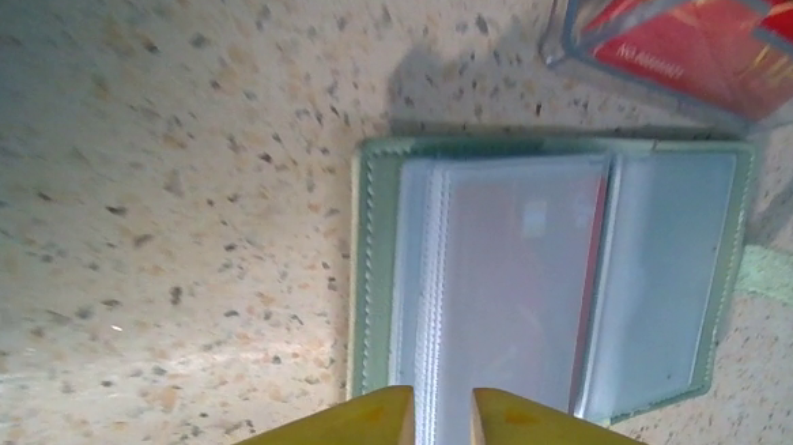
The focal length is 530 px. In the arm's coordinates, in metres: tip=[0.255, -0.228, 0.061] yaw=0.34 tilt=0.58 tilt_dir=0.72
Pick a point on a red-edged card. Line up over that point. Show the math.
Red-edged card: at (591, 261)
Going straight down, the gripper lands at: (351, 323)
Offset right in the picture ~ 0.075 m
Offset up in the picture ~ 0.003 m
Picture right, in the arm's axes = (cos(yaw), sin(yaw)) = (cos(0.34), sin(0.34)) = (0.943, 0.333)
Picture up, in the arm's axes = (-sin(yaw), cos(yaw)) = (-0.333, 0.943)
Move = offset right * picture right + offset up * picture up = 0.075 * (0.943, 0.333) + 0.003 * (-0.333, 0.943) = (0.070, 0.028) m
Target = tip + move = (0.255, -0.228) + (0.070, 0.028) = (0.325, -0.200) m
Distance to move = sqrt(0.070**2 + 0.028**2) = 0.075 m
Lined up before the move (within 0.02 m)? 0.075 >= 0.02, so no
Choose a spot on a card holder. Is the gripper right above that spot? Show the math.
Card holder: at (544, 290)
Going straight down, the gripper lands at: (351, 323)
Offset right in the picture ~ 0.057 m
Offset up in the picture ~ -0.001 m
Picture right, in the arm's axes = (cos(yaw), sin(yaw)) = (cos(0.34), sin(0.34)) = (0.943, 0.333)
Picture up, in the arm's axes = (-sin(yaw), cos(yaw)) = (-0.333, 0.943)
Move = offset right * picture right + offset up * picture up = 0.057 * (0.943, 0.333) + (-0.001) * (-0.333, 0.943) = (0.054, 0.018) m
Target = tip + move = (0.255, -0.228) + (0.054, 0.018) = (0.309, -0.210) m
Distance to move = sqrt(0.054**2 + 0.018**2) = 0.057 m
Lined up (within 0.02 m)? 0.057 >= 0.02, so no
